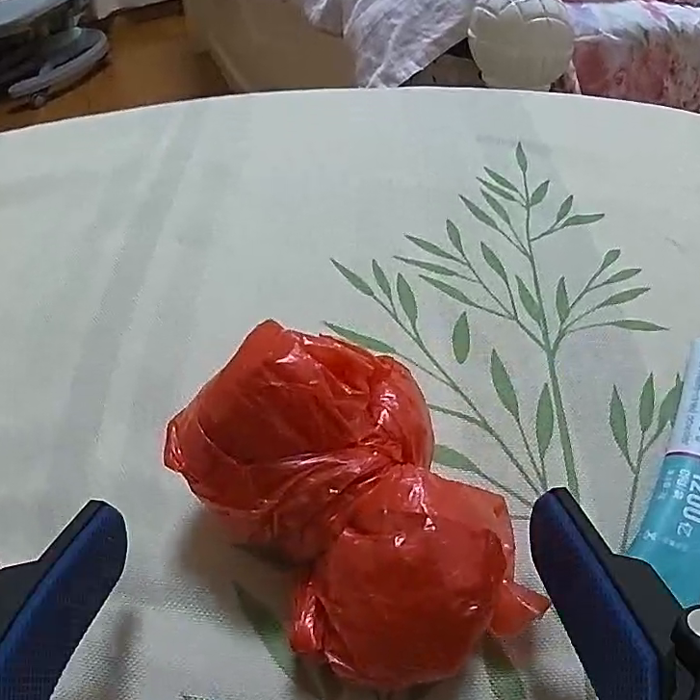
<question>Which half of the photo could be discarded by mistake without losing the white ball, left or right?</question>
<answer>left</answer>
<question>In a camera frame with z pointing forward, is the z-offset from the teal-and-white tube to the white ball negative or positive?</question>
<answer>positive</answer>
<question>Viewing this photo on a small screen that starts at the top and scrolls down, which of the teal-and-white tube or the white ball comes into view first?</question>
<answer>the white ball</answer>
<question>If you counted objects on each side of the photo's vertical midline, which side's count, left or right, would include the white ball?</question>
<answer>right</answer>
<question>When painting this scene from back to front, would the white ball be painted before the teal-and-white tube?</question>
<answer>yes</answer>
